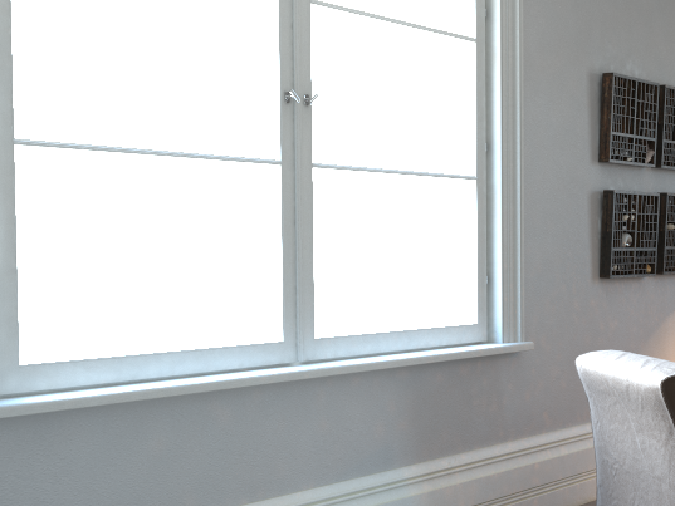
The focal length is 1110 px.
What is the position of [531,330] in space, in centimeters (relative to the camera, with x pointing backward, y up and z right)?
(-479, -34, 84)

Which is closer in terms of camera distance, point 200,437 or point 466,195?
point 200,437

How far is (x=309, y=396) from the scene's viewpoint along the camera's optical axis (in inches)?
148

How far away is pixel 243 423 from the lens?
353 centimetres

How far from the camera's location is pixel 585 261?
16.8 feet

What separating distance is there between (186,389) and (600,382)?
144 centimetres

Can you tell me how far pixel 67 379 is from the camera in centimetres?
310

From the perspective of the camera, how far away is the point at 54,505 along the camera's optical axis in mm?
3015

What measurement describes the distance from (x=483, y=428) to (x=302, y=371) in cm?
117

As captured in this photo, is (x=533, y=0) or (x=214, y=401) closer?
(x=214, y=401)

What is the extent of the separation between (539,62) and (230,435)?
7.53ft

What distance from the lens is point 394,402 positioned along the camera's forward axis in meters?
4.09

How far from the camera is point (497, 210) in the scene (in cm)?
461

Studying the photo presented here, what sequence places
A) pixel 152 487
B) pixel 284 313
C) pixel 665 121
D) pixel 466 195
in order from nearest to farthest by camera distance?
pixel 152 487 → pixel 284 313 → pixel 466 195 → pixel 665 121

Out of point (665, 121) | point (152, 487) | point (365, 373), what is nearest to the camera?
point (152, 487)

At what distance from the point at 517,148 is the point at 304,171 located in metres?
1.22

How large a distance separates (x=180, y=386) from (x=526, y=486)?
6.50 ft

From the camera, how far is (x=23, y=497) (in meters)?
2.94

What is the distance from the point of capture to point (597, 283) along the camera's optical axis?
17.1 ft

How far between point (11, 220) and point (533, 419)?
8.62 feet

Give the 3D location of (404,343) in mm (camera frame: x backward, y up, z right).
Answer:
(-4197, -343, 252)

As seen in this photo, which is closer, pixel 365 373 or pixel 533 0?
pixel 365 373

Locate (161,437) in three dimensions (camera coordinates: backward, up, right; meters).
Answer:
(-3.29, -0.55, -0.52)
